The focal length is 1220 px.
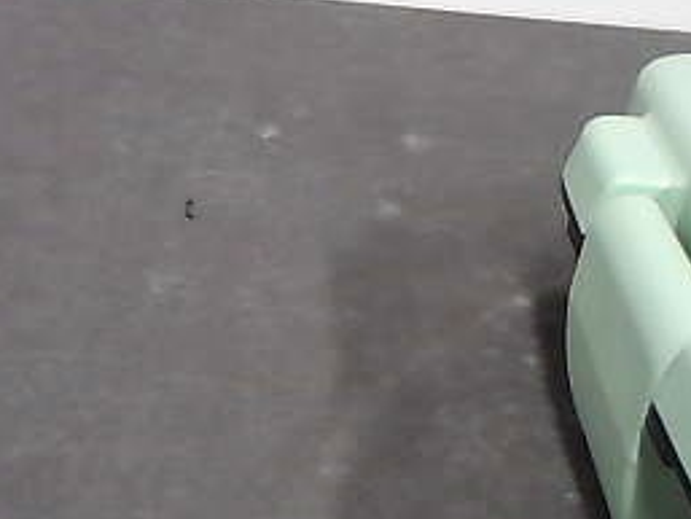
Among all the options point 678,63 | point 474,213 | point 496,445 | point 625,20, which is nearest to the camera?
point 496,445

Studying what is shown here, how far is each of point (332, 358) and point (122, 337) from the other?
65 mm

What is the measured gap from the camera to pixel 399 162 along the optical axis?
519mm

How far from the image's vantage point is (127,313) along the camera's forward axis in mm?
394

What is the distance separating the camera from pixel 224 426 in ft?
1.134

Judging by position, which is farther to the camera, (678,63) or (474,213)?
(474,213)

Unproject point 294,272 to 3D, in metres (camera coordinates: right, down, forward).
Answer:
(-0.018, 0.005, 0.427)

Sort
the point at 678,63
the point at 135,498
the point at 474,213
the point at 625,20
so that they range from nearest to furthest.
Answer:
the point at 135,498 → the point at 678,63 → the point at 474,213 → the point at 625,20

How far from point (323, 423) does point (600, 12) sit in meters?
0.446

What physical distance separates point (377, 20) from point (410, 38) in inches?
1.25

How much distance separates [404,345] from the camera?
0.392m

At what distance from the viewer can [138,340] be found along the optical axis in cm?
38.1

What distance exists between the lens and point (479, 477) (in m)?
0.335

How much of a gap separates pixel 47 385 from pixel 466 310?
0.141 m

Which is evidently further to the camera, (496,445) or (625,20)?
(625,20)

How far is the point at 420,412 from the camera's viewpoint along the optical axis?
36.1 cm

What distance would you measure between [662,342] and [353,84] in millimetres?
346

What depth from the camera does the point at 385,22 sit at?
0.679 meters

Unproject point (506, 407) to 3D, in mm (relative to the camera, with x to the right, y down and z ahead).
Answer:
(49, 45, 366)

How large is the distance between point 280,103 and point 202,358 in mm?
215

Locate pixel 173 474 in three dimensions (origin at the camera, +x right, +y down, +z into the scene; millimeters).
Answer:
(-46, 58, 325)

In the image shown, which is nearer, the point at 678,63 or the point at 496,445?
the point at 496,445

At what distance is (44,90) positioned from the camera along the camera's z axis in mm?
551
